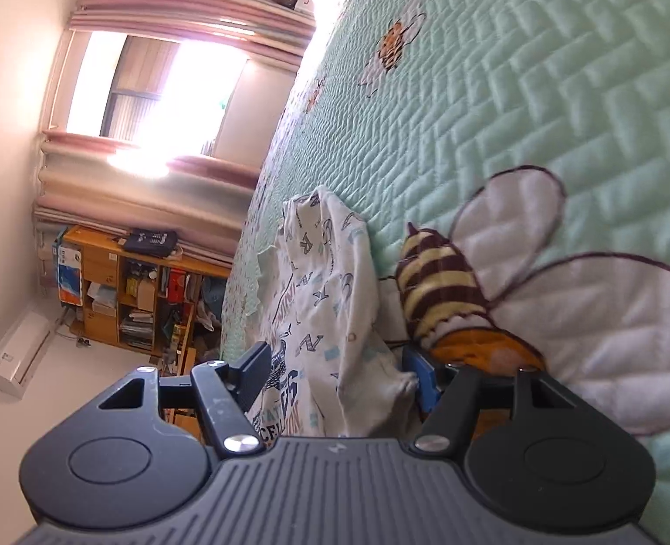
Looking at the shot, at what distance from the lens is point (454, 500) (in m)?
0.042

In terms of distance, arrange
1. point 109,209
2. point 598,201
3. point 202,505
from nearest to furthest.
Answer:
point 202,505
point 598,201
point 109,209

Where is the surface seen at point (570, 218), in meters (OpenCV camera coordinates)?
(0.080, -0.018, 0.088)

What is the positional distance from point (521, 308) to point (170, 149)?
2659 mm

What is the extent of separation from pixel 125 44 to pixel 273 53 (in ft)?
5.490

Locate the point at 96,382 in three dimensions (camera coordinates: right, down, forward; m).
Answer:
(-1.905, 0.874, 1.966)

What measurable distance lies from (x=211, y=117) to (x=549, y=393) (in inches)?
121.58

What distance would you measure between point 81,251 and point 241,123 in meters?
1.635

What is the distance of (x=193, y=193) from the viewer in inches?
91.91

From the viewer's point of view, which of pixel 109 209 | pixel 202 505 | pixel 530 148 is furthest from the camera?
pixel 109 209

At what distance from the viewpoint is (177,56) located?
2.257 metres

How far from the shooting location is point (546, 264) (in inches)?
3.77

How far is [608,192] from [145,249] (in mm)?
2571

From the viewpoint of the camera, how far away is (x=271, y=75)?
2.182 meters

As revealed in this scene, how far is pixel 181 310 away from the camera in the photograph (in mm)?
2424

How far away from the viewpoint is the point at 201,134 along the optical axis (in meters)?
2.574

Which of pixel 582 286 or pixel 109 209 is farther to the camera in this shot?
pixel 109 209

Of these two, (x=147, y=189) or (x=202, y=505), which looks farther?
(x=147, y=189)

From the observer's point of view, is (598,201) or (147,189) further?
(147,189)

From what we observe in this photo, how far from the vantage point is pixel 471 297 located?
0.127 m

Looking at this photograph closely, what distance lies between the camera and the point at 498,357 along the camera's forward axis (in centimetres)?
10.8

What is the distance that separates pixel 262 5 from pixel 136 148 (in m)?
1.454

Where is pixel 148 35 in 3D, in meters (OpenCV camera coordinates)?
(-1.467, -1.851, 1.711)
